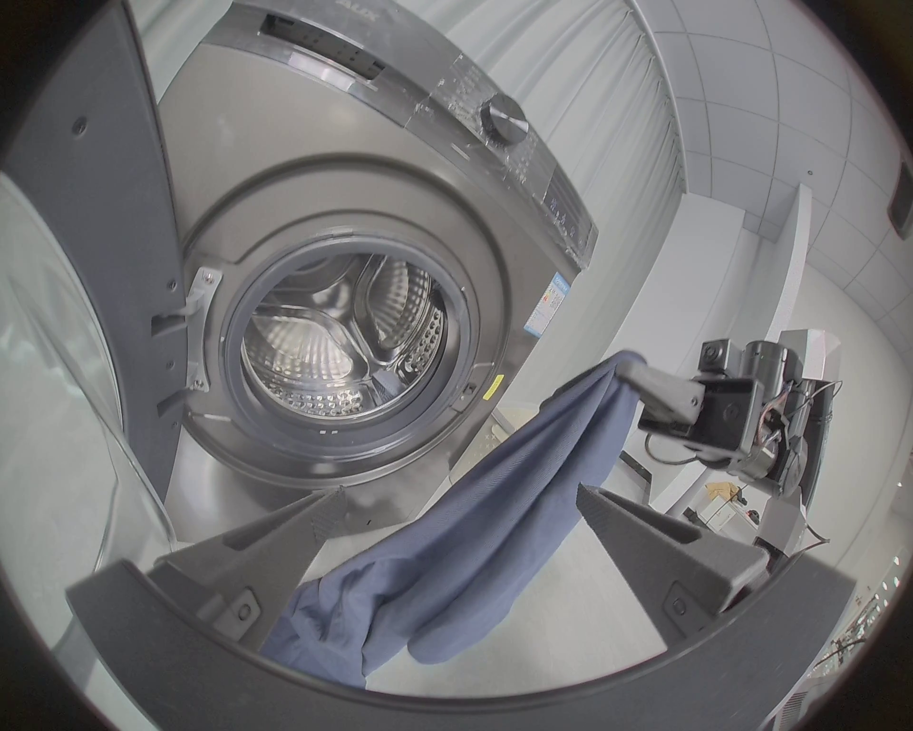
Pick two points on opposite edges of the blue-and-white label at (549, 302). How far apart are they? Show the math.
True span ≈ 11.7 cm
Edge pixels: (531, 334), (564, 278)
Span in pixels = sqrt((564 - 531)^2 + (334 - 278)^2) = 65 px
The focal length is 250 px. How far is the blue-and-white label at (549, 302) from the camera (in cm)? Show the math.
Depth = focal length * true span / span in pixels = 250 * 11.7 / 65 = 45.0 cm
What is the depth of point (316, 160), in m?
0.153
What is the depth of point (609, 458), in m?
0.140
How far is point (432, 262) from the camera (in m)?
0.267
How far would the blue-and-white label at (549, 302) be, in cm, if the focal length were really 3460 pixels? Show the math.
Depth = focal length * true span / span in pixels = 3460 * 11.7 / 65 = 622.8 cm
